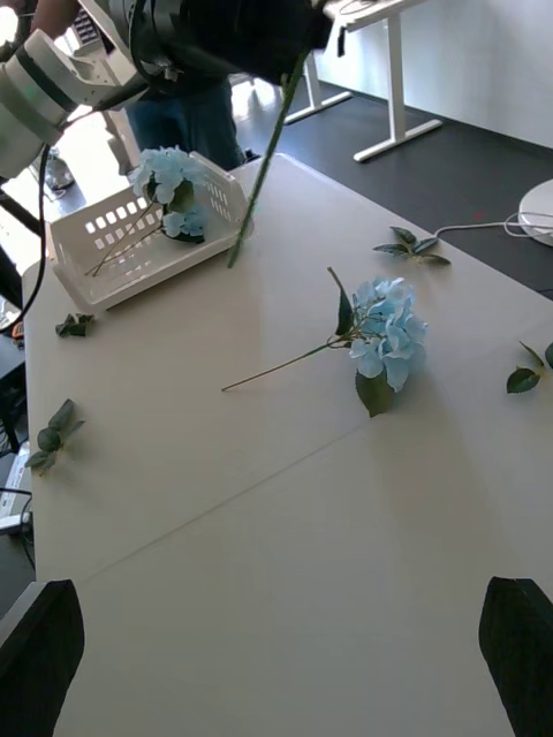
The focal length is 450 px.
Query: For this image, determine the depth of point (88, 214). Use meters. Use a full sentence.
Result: In this image, the depth of point (88, 214) is roughly 0.962 meters.
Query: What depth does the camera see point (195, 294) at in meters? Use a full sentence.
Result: Point (195, 294) lies at roughly 0.822 meters from the camera.
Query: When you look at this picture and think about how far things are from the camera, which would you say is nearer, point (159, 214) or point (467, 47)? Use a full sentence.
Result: Between point (159, 214) and point (467, 47), the one that comes first in depth is point (159, 214).
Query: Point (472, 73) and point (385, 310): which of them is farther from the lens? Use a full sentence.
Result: From the camera's viewpoint, the farther of point (472, 73) and point (385, 310) is point (472, 73).
